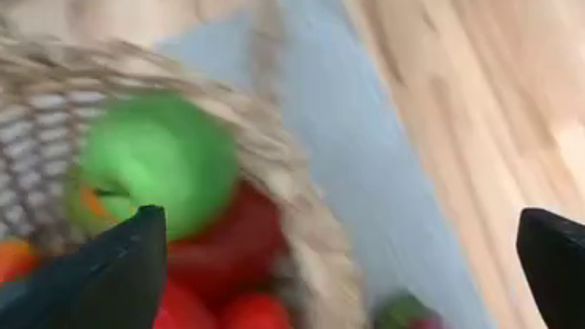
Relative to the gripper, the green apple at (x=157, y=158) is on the left.
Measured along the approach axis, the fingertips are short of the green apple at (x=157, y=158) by 0.133 m.
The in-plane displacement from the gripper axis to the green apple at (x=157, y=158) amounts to 0.082 m left and 0.041 m down.
